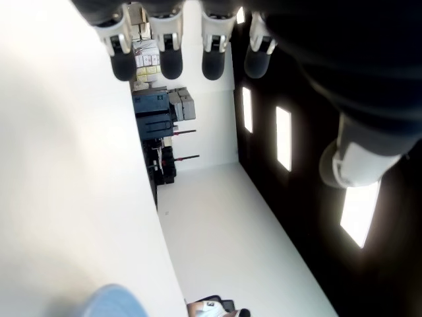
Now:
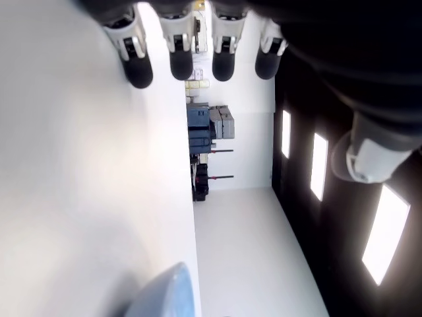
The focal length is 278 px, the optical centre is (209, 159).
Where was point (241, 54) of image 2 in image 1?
[194, 34]
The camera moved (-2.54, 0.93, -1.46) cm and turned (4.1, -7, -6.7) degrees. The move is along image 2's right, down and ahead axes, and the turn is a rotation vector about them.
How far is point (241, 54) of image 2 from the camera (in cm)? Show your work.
Match in image 1: (194, 34)
Lens distortion: too large to triangulate
Depth by eye ~ 578.0 cm
